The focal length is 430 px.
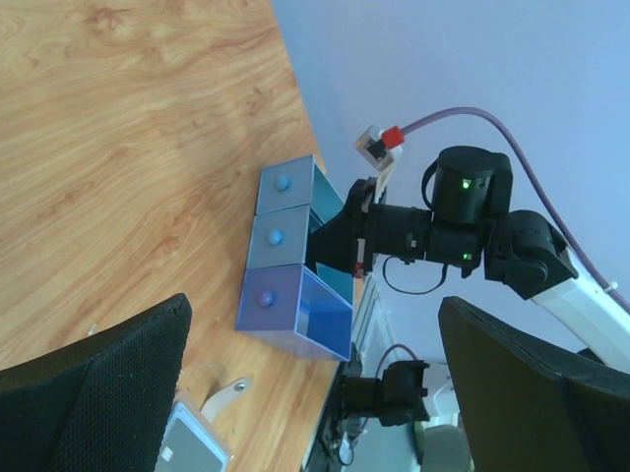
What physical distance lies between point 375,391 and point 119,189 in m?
0.496

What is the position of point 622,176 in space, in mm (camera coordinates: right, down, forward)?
(493, -95, 673)

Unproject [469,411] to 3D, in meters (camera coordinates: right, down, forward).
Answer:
(0.042, 0.048, 0.115)

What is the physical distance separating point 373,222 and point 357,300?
0.416 metres

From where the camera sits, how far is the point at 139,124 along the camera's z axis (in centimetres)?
38.2

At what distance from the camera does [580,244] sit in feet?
2.471

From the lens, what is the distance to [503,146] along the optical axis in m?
0.703

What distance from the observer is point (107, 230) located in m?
0.338

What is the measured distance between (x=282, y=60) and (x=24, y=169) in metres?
0.472

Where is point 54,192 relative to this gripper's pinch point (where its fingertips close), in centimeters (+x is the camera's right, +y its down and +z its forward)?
(-18.5, -5.1, 15.2)

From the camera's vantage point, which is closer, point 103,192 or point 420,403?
point 103,192

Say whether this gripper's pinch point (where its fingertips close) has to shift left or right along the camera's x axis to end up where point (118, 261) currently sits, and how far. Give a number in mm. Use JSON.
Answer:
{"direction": "left", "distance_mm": 159}

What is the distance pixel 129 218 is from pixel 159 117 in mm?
111

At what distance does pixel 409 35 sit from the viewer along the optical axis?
0.658 m

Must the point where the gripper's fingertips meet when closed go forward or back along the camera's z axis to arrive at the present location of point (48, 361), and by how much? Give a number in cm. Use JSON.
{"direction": "back", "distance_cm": 6.7}

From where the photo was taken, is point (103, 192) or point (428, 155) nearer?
point (103, 192)

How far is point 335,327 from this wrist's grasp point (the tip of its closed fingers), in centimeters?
42.8

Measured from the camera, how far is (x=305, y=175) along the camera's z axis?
0.530m

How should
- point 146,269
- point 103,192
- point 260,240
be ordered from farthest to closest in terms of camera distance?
point 260,240 → point 146,269 → point 103,192

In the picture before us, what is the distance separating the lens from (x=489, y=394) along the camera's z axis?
101 mm

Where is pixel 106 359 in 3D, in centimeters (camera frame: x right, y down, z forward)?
(-4.3, 2.6, 8.8)

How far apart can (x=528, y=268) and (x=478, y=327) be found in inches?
13.71

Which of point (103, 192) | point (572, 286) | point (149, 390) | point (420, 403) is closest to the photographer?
point (149, 390)

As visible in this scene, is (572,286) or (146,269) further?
(572,286)

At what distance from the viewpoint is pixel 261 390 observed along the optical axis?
0.501 metres

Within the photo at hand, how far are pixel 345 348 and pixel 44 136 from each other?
1.327ft

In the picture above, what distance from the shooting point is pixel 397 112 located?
72.6 cm
